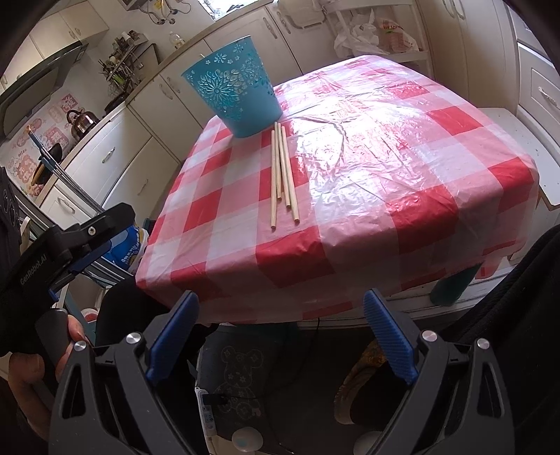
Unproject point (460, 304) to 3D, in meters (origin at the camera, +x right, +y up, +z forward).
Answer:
(0.453, -0.177, 0.384)

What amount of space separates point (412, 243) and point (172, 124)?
62.21 inches

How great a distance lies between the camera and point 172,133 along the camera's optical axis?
1.284 metres

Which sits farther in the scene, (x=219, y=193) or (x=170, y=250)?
(x=219, y=193)

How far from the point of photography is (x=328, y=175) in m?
0.198

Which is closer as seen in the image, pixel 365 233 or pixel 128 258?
pixel 365 233

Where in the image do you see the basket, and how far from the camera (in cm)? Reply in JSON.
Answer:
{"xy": [233, 100], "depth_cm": 27.9}

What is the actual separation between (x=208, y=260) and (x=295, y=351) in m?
0.442

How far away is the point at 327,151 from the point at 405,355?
0.689ft

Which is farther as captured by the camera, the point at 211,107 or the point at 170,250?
the point at 211,107

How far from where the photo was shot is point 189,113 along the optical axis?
1.150 metres

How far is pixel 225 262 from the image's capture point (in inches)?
7.41

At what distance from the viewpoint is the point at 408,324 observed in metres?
0.076

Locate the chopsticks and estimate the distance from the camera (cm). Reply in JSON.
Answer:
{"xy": [284, 175], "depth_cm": 22.4}

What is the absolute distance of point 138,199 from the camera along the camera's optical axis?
3.794ft

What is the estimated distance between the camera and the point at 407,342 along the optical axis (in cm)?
6.5

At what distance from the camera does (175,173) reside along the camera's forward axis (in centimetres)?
148.1

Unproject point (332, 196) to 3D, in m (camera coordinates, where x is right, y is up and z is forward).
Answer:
(0.044, 0.033, 0.180)

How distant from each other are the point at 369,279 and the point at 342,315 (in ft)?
1.302
